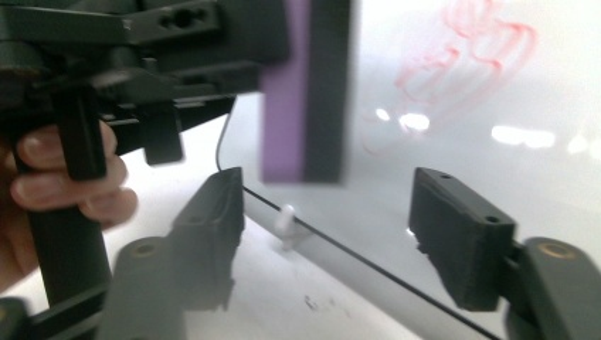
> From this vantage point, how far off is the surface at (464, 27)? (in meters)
0.175 m
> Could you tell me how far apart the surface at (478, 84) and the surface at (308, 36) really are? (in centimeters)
13.3 cm
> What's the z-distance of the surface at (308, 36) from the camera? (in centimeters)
7.0 cm
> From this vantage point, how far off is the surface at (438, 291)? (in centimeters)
15.4 cm
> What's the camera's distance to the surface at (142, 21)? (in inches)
2.6 in
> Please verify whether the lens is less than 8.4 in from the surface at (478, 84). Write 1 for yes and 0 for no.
1
